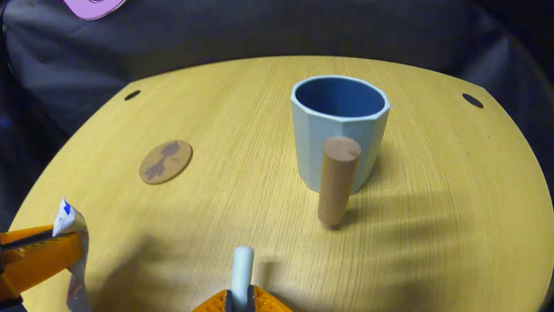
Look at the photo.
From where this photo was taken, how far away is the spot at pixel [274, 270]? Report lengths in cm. 15.9 cm.
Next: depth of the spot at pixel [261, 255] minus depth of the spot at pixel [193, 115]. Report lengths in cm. -19.2 cm.
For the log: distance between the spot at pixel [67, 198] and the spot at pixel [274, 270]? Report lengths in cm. 37.9 cm.
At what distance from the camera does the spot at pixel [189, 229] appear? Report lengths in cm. 19.8 cm.
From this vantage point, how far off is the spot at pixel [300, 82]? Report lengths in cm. 18.5 cm.
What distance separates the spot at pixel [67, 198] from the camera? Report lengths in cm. 26.0 cm.
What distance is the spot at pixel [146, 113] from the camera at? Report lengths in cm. 41.9 cm.
